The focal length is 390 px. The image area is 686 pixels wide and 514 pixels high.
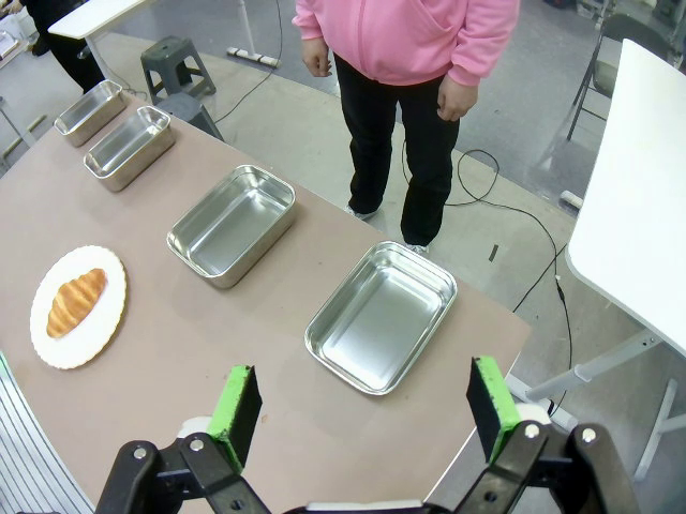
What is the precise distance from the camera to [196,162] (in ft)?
2.22

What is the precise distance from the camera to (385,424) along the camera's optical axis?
44.9cm

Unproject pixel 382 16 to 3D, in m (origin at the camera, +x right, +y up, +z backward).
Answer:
(0.075, 0.482, -0.638)

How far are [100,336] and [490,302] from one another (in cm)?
58.2

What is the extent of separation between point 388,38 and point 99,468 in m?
0.91

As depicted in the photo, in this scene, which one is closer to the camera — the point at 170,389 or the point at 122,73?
the point at 170,389

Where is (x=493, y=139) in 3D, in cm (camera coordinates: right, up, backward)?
(81.5, 68.1, -191.5)

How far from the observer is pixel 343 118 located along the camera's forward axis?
2051mm

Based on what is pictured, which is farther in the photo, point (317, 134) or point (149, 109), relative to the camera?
point (317, 134)

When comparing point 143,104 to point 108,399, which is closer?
point 108,399

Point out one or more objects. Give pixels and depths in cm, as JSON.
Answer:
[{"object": "white side table", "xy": [643, 215], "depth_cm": 59.1}]

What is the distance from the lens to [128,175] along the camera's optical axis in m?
0.65

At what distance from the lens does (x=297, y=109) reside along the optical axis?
211.5 cm

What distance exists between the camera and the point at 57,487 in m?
0.39

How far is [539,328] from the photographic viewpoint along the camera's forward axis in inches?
55.12

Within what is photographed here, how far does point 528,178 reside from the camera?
1775 mm

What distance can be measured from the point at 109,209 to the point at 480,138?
1.84 meters

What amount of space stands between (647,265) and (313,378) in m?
0.61
